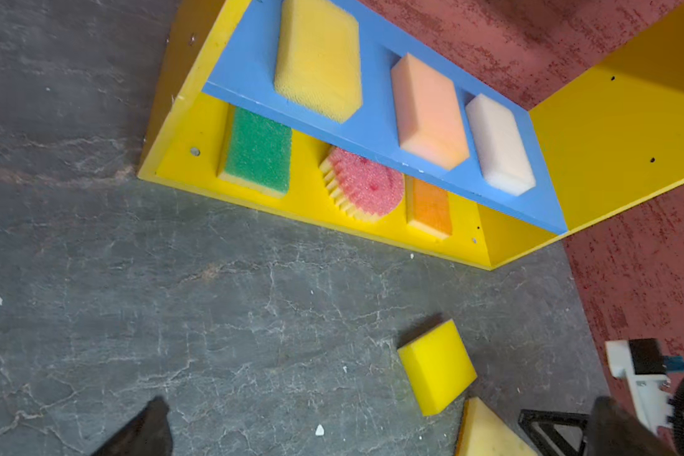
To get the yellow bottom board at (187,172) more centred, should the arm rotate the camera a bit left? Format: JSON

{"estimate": "yes"}

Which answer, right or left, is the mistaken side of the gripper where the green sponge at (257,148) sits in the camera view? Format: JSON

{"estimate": "right"}

